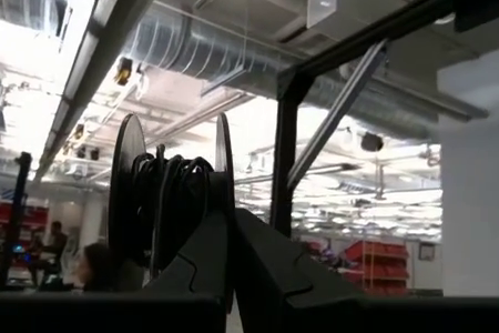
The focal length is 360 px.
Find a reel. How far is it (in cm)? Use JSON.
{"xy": [169, 191], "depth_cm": 10.8}
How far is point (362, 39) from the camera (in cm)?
55.5
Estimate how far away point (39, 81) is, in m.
3.89
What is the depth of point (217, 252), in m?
0.07
